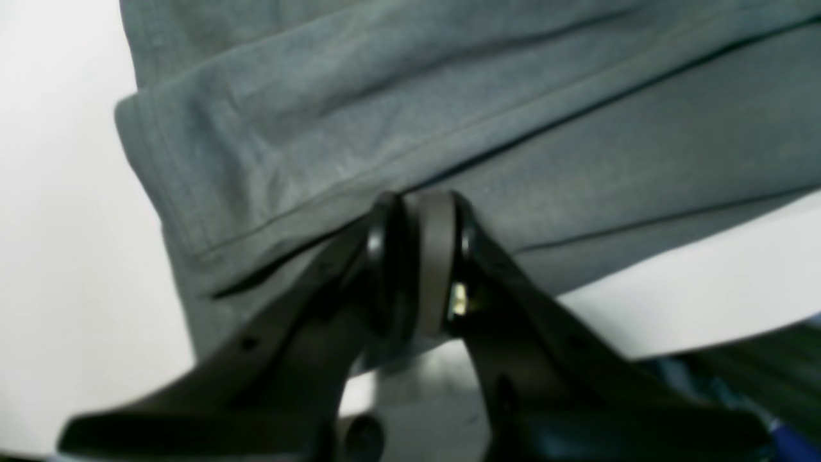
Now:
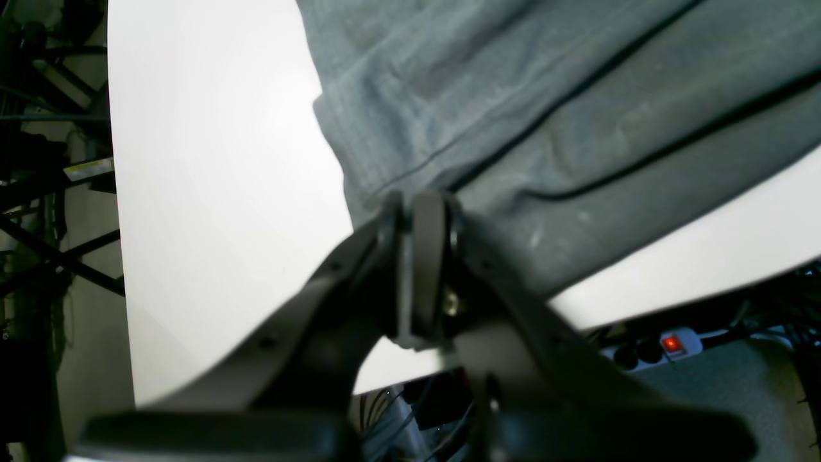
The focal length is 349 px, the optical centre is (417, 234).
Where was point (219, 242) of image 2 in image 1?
out of view
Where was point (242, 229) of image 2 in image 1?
[29, 238]
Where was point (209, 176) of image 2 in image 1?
out of view
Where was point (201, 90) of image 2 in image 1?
out of view
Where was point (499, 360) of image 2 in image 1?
on the gripper
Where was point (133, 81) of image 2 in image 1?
out of view
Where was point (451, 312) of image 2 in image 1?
on the gripper
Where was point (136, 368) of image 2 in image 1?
out of view
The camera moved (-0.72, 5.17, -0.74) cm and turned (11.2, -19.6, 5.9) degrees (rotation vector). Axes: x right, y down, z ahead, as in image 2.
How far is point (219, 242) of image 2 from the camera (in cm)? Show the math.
Match in image 1: out of view, so can't triangulate
Estimated depth: about 20.5 cm
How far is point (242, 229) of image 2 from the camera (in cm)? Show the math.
Match in image 1: (29, 238)
Lens distortion: too large to triangulate
Estimated depth: about 19.6 cm
